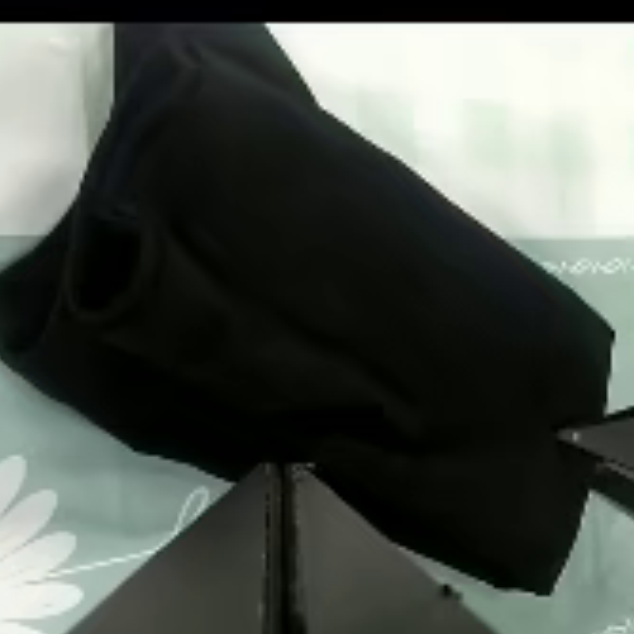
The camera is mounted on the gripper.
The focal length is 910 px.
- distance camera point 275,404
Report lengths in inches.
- 15.7 in
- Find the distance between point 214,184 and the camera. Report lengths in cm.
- 38.9 cm
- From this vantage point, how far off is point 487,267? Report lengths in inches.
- 18.7 in
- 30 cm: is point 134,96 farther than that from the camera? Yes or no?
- yes
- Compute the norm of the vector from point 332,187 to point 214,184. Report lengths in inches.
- 2.4 in
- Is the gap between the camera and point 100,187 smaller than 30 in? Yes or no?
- yes
